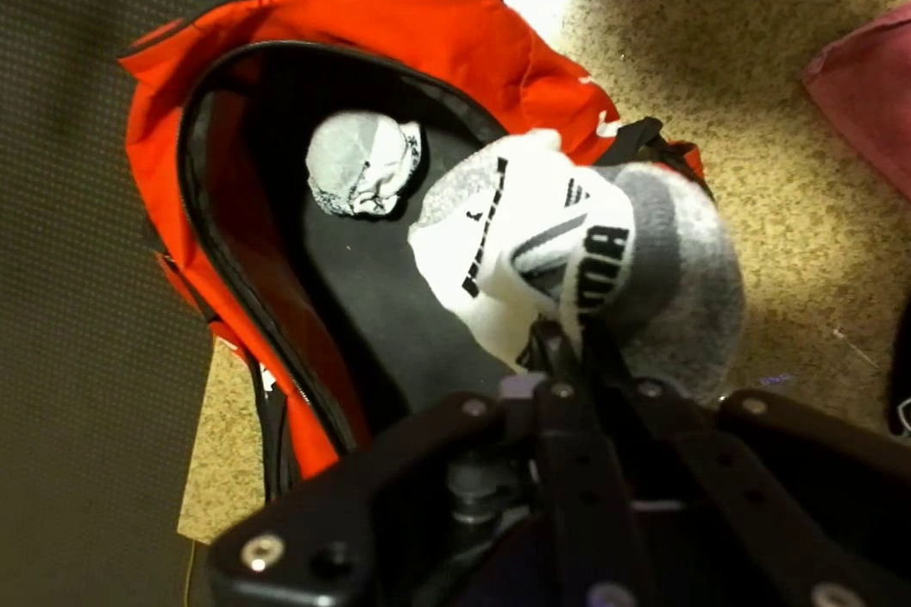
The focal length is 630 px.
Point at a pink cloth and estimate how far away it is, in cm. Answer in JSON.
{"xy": [905, 82], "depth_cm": 46.4}
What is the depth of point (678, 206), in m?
0.165
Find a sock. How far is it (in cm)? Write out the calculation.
Pixel: (364, 149)
Endpoints: (306, 162), (418, 164)
Apparent span = sqrt((418 - 306)^2 + (164 - 162)^2) = 112 px
True span ≈ 9.2 cm
Distance = focal length * true span / apparent span = 630 * 9.2 / 112 = 51.8 cm
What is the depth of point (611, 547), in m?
0.077
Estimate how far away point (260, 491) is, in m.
0.677
